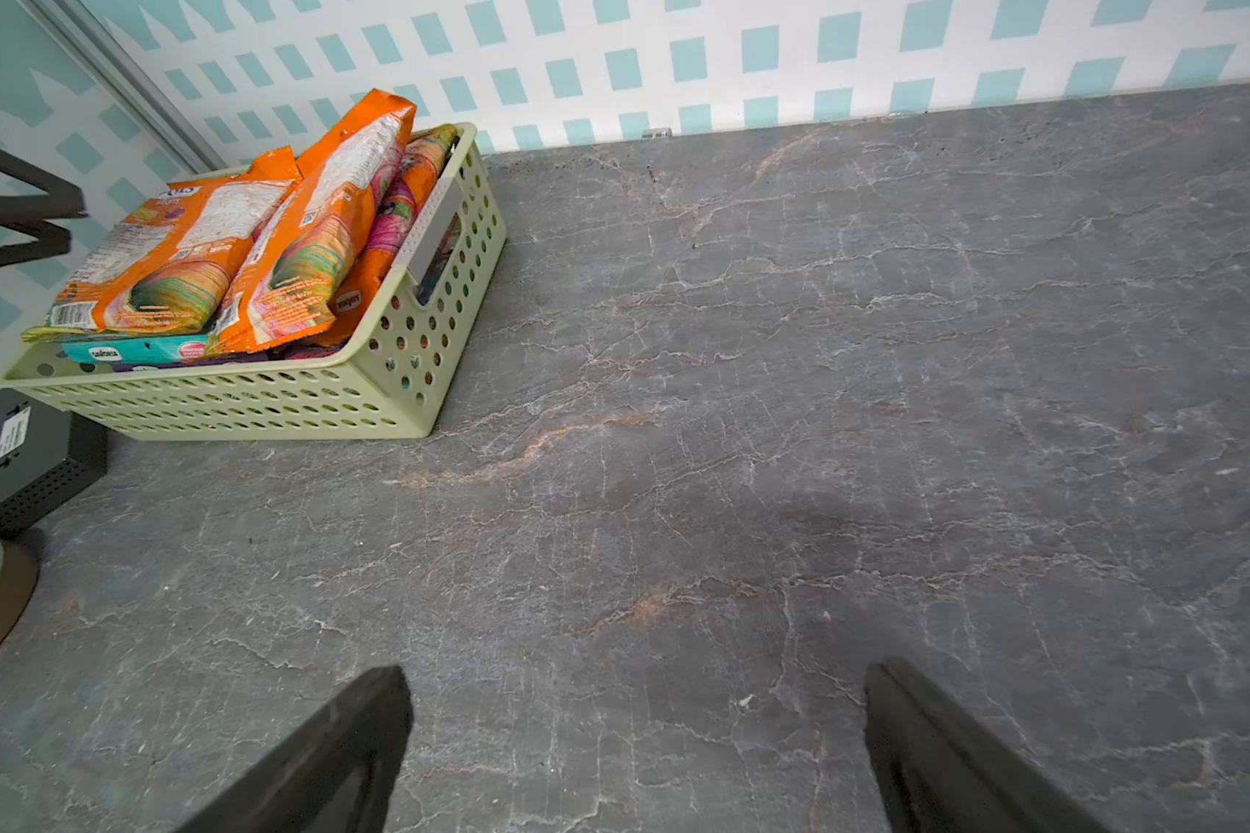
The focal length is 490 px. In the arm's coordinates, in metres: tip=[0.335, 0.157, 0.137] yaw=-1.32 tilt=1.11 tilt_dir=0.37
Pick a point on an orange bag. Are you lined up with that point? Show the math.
Orange bag: pixel (296, 266)
Going straight down, the gripper lands at: (708, 761)
Error right in the picture ~ -0.196 m
Error up in the picture ~ 0.205 m
Picture right, in the arm's axes = (cos(yaw), sin(yaw)) = (cos(-1.32), sin(-1.32)) = (0.248, -0.969)
Picture up, in the arm's axes = (-sin(yaw), cos(yaw)) = (0.969, 0.248)
Move = error right * picture right + error up * picture up = -0.196 * (0.248, -0.969) + 0.205 * (0.969, 0.248) = (0.150, 0.241) m
Goal = tip + move = (0.335, 0.157) + (0.150, 0.241) = (0.485, 0.398) m
Distance to move = sqrt(0.150**2 + 0.241**2) = 0.284 m
Lined up (within 0.02 m)? 0.284 >= 0.02, so no
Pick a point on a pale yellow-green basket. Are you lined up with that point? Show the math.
Pale yellow-green basket: pixel (370, 390)
Going straight down, the gripper lands at: (708, 761)
Error right in the picture ~ -0.168 m
Error up in the picture ~ 0.158 m
Picture right, in the arm's axes = (cos(yaw), sin(yaw)) = (cos(-1.32), sin(-1.32)) = (0.248, -0.969)
Picture up, in the arm's axes = (-sin(yaw), cos(yaw)) = (0.969, 0.248)
Move = error right * picture right + error up * picture up = -0.168 * (0.248, -0.969) + 0.158 * (0.969, 0.248) = (0.111, 0.202) m
Goal = tip + move = (0.335, 0.157) + (0.111, 0.202) = (0.446, 0.359) m
Distance to move = sqrt(0.111**2 + 0.202**2) = 0.230 m
Lined up (within 0.02 m)? 0.230 >= 0.02, so no
